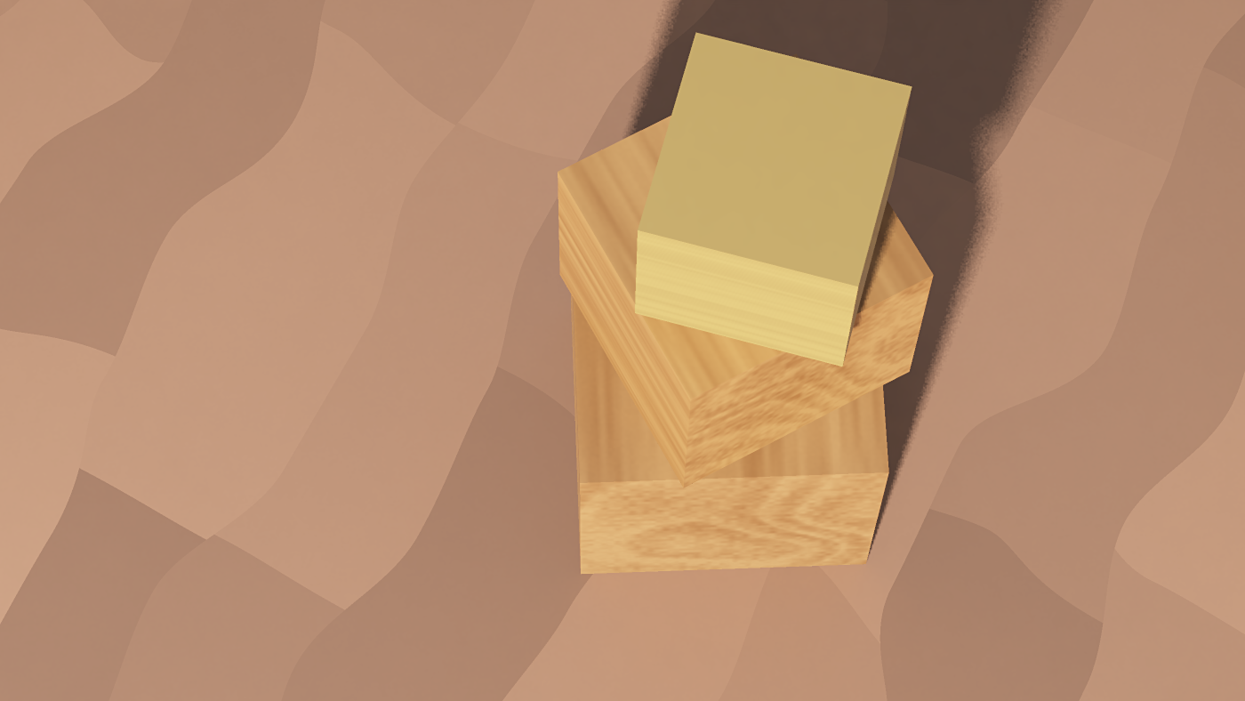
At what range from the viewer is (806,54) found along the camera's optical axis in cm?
57.0

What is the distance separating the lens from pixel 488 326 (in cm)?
55.3

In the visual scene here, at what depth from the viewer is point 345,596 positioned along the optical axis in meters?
0.536

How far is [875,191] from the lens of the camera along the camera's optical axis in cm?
44.1

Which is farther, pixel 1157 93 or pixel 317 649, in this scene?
pixel 1157 93

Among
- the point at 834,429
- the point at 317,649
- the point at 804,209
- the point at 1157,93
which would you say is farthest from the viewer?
the point at 1157,93

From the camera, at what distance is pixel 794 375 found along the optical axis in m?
0.476

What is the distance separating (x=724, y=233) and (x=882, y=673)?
0.118 m

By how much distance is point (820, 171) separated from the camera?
0.441 meters

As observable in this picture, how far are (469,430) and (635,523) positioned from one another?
0.043 m

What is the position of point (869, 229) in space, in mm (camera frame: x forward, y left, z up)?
(439, -31, 15)

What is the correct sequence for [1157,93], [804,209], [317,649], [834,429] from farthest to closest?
1. [1157,93]
2. [317,649]
3. [834,429]
4. [804,209]

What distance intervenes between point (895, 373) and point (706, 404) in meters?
0.044

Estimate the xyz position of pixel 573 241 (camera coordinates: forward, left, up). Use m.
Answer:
(0.486, 0.007, 0.015)

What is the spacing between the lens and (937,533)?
0.541m

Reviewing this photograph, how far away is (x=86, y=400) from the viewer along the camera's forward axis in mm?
547

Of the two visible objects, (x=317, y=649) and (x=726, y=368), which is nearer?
(x=726, y=368)

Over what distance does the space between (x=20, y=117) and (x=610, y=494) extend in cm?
12.9

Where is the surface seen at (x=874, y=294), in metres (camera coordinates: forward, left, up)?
(0.467, -0.034, 0.008)

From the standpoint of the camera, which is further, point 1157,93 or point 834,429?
point 1157,93

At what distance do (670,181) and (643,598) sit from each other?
0.113 m

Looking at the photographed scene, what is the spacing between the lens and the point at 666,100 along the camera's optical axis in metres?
0.567

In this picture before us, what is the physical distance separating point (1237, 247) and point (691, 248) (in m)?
0.150
